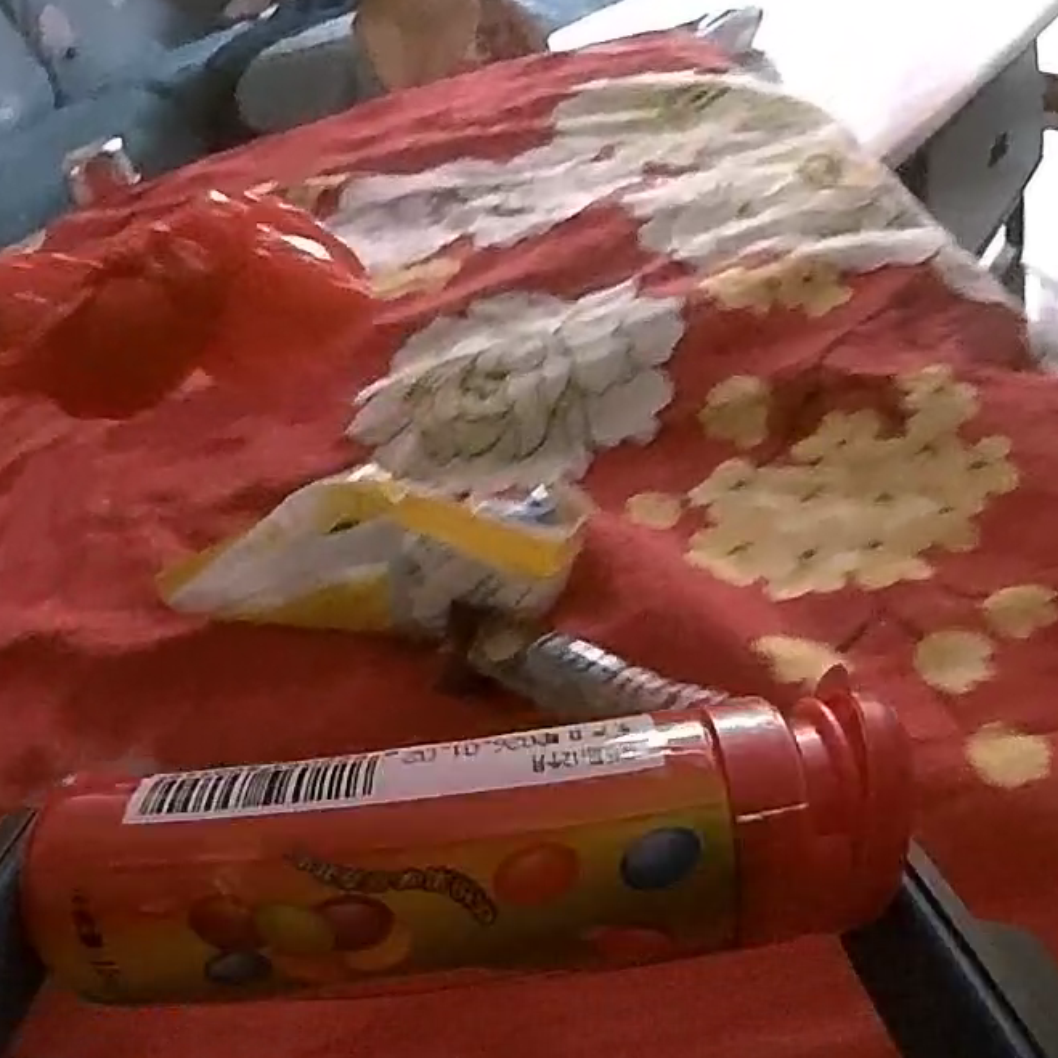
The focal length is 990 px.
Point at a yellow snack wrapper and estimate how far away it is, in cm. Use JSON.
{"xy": [384, 556], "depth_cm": 24.1}
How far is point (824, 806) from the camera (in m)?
0.089
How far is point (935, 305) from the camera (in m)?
0.274
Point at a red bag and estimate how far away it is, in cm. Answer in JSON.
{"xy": [175, 291], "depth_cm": 25.1}
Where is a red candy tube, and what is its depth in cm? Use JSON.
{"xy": [448, 861], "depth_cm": 9.3}
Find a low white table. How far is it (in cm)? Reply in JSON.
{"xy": [914, 66], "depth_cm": 93.1}
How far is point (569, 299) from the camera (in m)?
0.344
